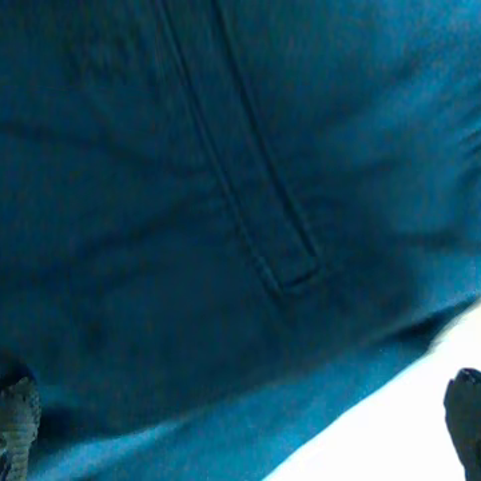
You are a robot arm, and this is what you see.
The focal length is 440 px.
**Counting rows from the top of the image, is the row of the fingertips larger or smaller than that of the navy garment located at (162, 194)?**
Larger.

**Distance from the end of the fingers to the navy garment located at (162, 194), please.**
80mm.

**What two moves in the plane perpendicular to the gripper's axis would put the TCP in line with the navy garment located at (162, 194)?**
Left by 28mm; up by 21mm.

